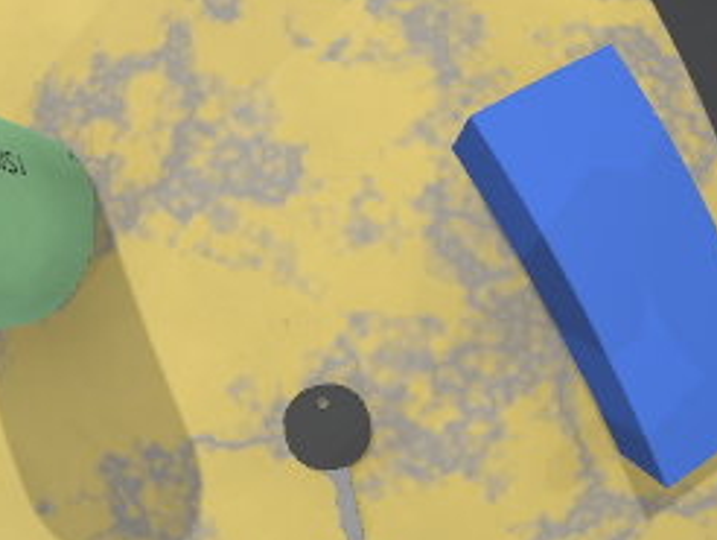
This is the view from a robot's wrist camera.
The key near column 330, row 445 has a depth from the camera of 166mm.
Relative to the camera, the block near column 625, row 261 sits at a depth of 133mm.
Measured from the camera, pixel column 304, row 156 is 172mm away.
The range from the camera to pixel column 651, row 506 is 166mm.
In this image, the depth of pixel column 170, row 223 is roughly 173mm.
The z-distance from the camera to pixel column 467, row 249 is 170mm.
